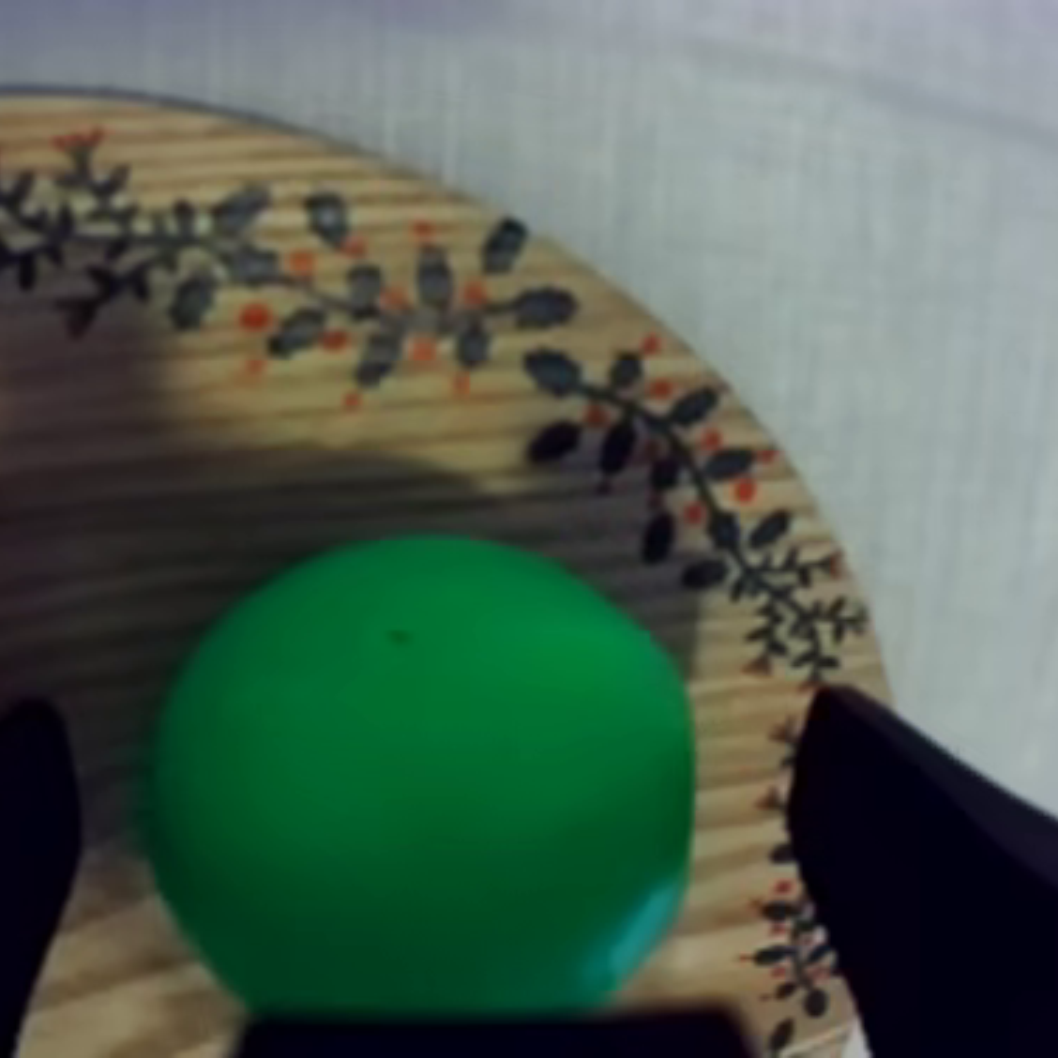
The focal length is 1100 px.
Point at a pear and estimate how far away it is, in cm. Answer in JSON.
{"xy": [426, 778], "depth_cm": 10.7}
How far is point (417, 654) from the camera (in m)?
0.11
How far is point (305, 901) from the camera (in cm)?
10.7
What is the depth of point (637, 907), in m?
0.11
